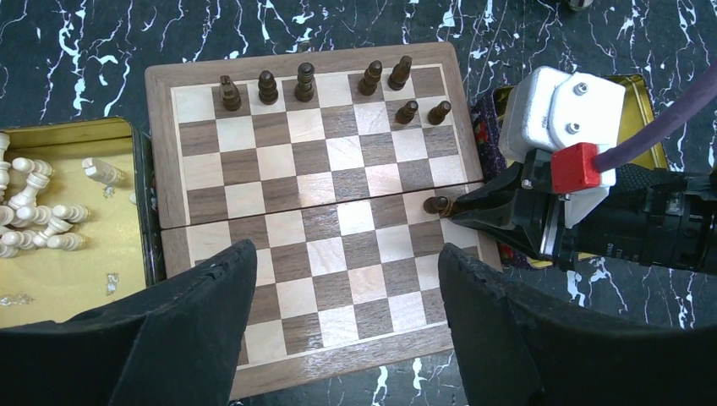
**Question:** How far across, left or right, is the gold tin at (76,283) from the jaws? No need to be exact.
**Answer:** 0.23 m to the left to line up with the gold tin at (76,283).

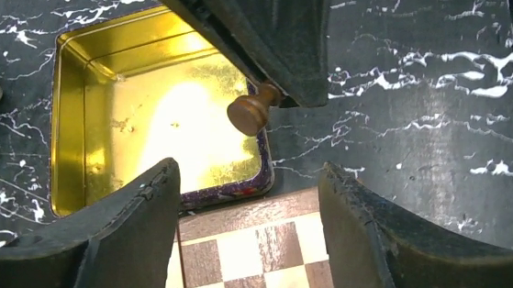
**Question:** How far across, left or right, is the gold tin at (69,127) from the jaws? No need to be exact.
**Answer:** 0.16 m to the left to line up with the gold tin at (69,127).

